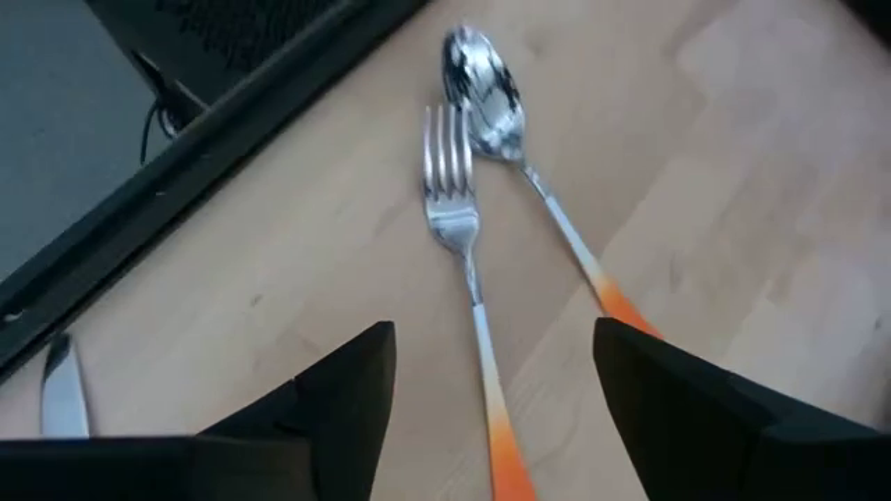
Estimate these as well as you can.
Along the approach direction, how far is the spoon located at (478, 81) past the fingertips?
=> It's 12.5 cm.
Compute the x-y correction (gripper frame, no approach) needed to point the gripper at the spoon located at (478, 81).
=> You'd move 0.3 cm to the right and 6.0 cm up.
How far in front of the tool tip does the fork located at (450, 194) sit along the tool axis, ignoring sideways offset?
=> 11.5 cm from the fingertips.
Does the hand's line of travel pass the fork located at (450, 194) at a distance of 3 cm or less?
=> yes
